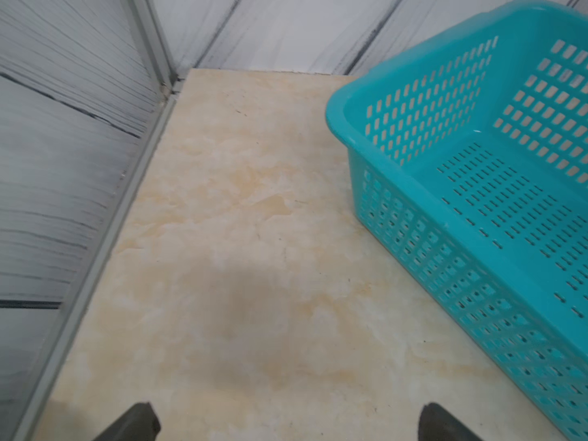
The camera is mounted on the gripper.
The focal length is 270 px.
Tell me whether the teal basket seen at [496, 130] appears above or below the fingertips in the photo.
above
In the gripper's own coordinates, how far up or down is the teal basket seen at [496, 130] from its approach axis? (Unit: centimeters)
up 7.0 centimetres
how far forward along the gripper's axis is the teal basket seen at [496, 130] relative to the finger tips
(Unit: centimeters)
26.6 centimetres
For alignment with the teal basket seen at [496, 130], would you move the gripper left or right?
right
